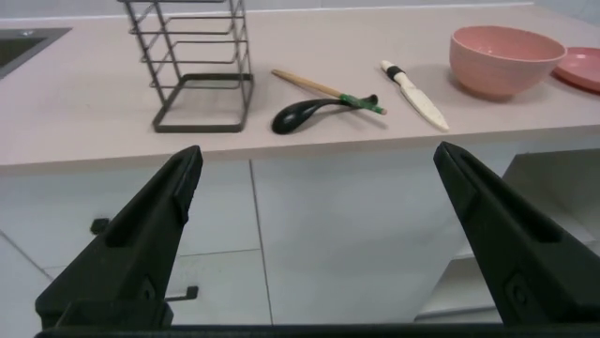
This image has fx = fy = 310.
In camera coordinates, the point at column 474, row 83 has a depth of 44.6 cm.
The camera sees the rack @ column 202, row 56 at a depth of 58.8 cm.
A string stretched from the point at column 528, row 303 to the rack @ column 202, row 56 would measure 62.0 cm.
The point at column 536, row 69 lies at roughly 39.4 cm from the camera.
